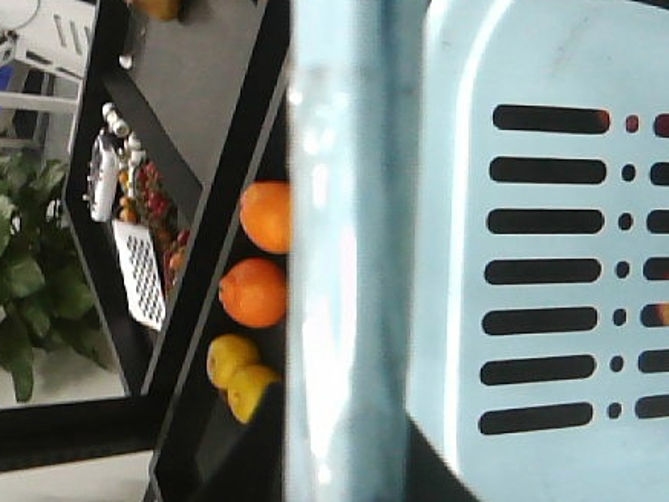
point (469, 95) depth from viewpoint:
24.0 centimetres
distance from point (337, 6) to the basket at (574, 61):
19.4 centimetres
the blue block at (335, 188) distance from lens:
not in view
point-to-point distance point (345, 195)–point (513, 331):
19.9 centimetres
